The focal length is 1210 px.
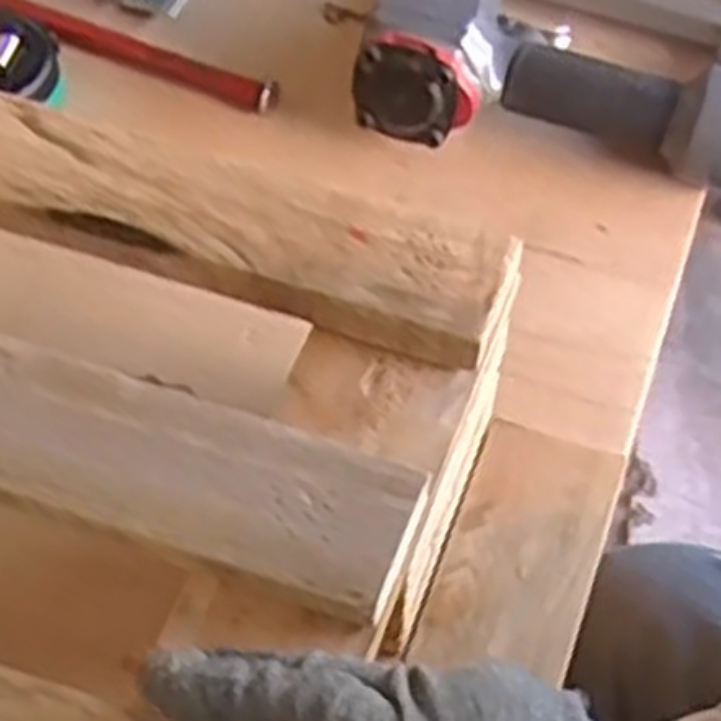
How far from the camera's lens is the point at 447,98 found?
587mm

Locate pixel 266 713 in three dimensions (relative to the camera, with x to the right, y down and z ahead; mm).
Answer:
(-23, 89, 300)

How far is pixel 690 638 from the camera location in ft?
1.928

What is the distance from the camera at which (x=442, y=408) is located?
412 mm

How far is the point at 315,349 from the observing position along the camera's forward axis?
0.425 meters

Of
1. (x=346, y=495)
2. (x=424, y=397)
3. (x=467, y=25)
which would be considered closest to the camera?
(x=346, y=495)

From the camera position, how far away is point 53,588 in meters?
0.496

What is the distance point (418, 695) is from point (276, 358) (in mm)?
265

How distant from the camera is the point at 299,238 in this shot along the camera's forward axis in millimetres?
427

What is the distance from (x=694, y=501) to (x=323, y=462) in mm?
851

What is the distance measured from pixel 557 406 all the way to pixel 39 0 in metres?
0.358

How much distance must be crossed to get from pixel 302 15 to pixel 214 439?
14.25 inches

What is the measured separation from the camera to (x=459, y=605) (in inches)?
18.26

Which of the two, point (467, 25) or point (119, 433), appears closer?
point (119, 433)

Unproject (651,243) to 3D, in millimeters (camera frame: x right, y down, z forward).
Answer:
(144, -57, 596)

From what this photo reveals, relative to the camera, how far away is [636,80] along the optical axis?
598 millimetres

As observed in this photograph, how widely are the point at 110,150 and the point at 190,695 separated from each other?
21.8 centimetres

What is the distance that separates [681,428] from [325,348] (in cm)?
84.4

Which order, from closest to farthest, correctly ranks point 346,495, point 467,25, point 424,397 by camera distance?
point 346,495, point 424,397, point 467,25

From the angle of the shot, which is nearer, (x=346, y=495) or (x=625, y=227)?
(x=346, y=495)

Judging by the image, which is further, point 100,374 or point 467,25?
point 467,25

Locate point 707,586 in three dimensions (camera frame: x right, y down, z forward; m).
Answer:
(0.181, 0.118, 0.610)

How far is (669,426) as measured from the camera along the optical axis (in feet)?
3.941
